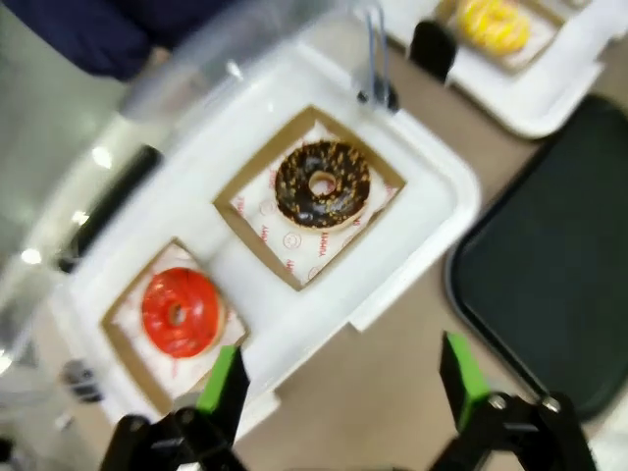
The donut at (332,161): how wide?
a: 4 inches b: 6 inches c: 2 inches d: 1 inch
a

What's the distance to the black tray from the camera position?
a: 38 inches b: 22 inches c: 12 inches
c

